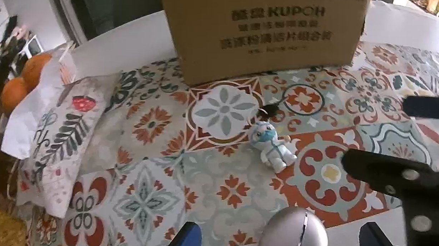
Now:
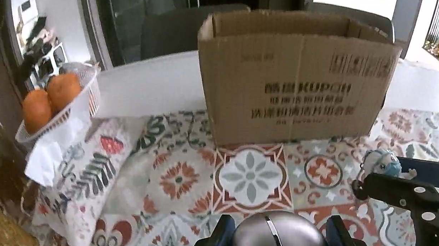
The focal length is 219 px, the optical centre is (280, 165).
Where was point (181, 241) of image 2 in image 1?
[155, 186]
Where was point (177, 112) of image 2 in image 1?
[150, 64]
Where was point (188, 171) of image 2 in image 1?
[161, 114]
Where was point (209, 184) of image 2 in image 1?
[182, 123]
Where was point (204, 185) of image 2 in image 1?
[177, 125]
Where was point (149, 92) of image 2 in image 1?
[122, 53]
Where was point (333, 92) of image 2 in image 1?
[306, 15]
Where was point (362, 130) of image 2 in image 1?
[344, 59]
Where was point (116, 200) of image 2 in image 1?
[92, 158]
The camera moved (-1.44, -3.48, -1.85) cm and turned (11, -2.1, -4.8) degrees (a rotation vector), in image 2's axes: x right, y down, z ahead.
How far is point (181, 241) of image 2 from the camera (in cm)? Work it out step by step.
Same point in image 1: (155, 186)
Lens distortion: too large to triangulate
Estimated depth ≈ 20.9 cm
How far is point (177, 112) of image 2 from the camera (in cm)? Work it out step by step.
Same point in image 1: (150, 64)
Lens distortion: too large to triangulate
Estimated depth ≈ 34.3 cm
